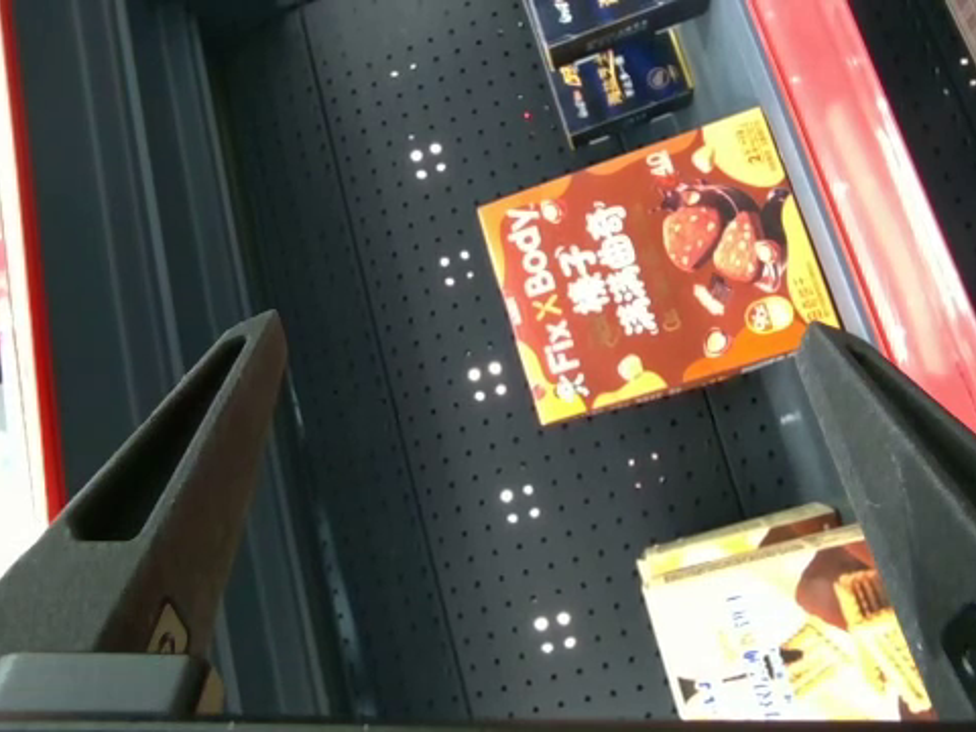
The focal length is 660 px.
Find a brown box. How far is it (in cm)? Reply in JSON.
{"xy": [665, 285], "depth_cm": 37.0}
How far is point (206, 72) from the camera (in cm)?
68.1
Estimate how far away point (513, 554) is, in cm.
59.8
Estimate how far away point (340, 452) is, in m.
0.639
